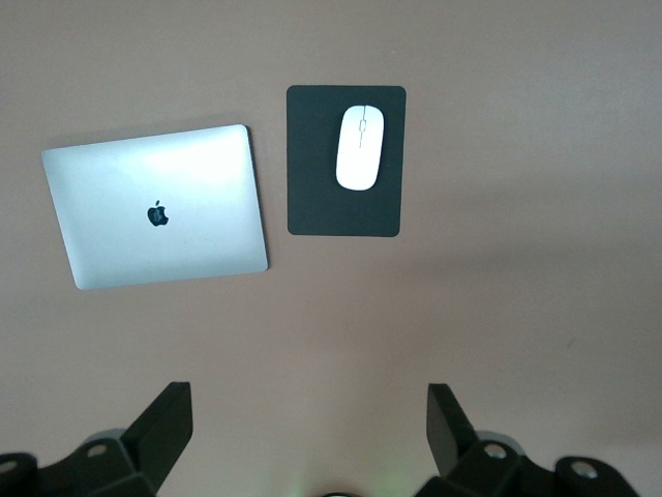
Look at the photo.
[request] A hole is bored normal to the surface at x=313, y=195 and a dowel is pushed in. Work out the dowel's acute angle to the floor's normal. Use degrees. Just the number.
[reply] 0
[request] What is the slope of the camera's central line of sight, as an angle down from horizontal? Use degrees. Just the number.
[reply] 78
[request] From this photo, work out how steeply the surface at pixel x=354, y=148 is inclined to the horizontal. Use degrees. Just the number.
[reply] 4
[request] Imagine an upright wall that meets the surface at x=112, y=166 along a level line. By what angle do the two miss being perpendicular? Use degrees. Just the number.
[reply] 2
